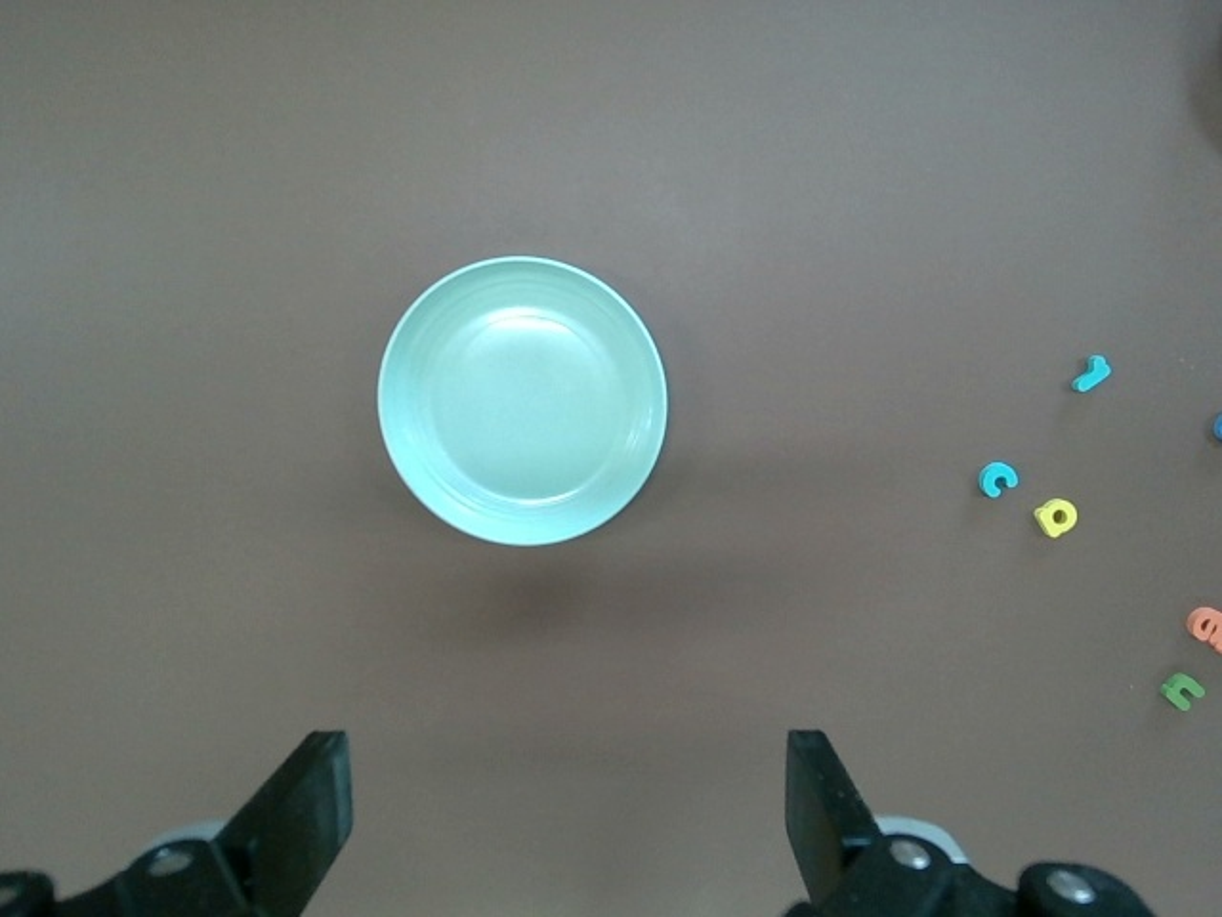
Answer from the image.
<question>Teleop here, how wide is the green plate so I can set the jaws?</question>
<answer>Roughly 0.196m</answer>
